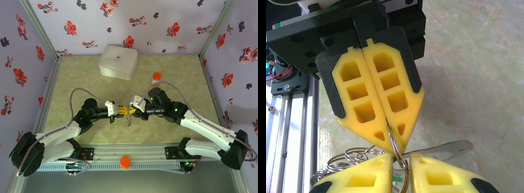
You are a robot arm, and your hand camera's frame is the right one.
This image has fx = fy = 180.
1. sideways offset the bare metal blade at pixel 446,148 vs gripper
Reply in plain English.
84 mm to the right to line up with the bare metal blade at pixel 446,148.
